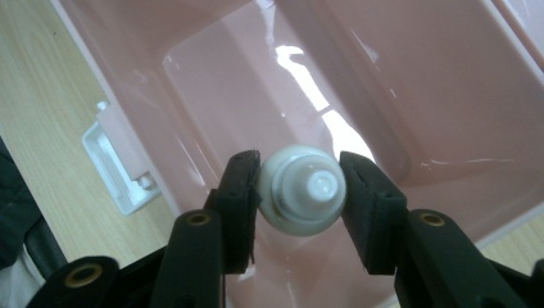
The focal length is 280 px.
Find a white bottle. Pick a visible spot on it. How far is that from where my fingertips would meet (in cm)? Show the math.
Where the fingertips would meet: pixel (293, 170), depth ≈ 11.2 cm
White bottle: pixel (302, 189), depth ≈ 8.1 cm
Forward = object depth - fingertip depth = 8.1 - 11.2 = -3.1 cm
Right of the fingertips ≈ 0.0 cm
Down from the fingertips ≈ 0.4 cm
Straight-line distance = sqrt(forward^2 + right^2 + down^2) = sqrt((-3.1)^2 + 0.0^2 + 0.4^2) = 3.1 cm
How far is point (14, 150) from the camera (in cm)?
24.1
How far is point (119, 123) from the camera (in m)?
0.11
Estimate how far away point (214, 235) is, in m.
0.06
